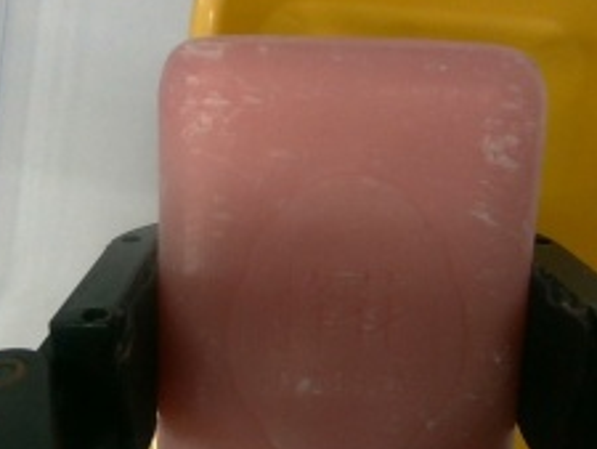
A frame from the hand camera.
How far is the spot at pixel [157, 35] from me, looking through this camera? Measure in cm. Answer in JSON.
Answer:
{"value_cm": 15.7}
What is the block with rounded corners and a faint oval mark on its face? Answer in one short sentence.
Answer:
It looks like a bar of soap.
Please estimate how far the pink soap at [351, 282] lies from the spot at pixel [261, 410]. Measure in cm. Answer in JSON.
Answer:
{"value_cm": 2.0}
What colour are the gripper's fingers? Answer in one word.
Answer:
Black
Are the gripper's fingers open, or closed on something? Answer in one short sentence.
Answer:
The gripper's fingers are closed around an object.
